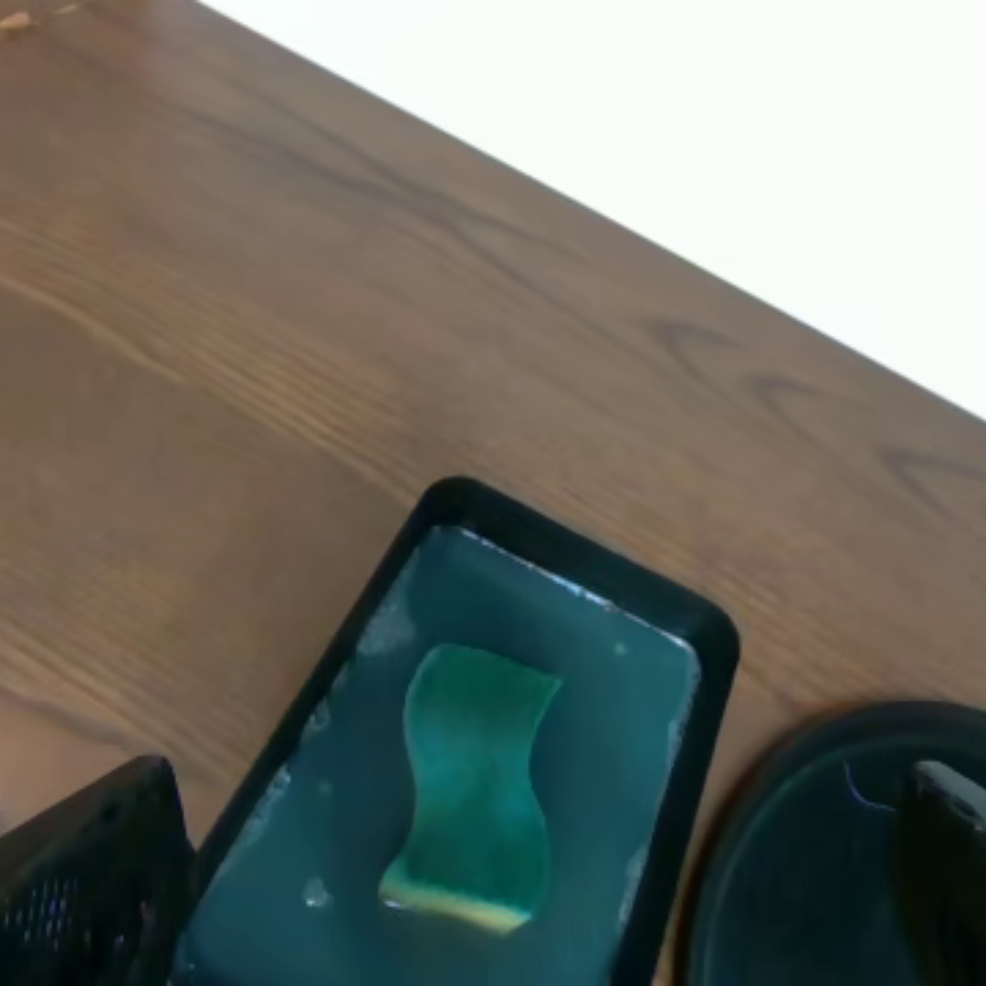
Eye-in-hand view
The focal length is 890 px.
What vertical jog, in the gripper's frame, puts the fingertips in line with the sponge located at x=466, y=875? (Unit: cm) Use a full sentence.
In the tool frame, the vertical correction needed to align with the sponge located at x=466, y=875 is 23.8 centimeters down.

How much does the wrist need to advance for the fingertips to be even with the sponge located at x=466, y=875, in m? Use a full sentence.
For the fingertips to be even with the sponge located at x=466, y=875, the arm must advance 0.196 meters.

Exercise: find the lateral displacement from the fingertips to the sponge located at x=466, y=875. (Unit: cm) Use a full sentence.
The off-center distance of the sponge located at x=466, y=875 from the gripper centerline is 3.0 centimeters left.

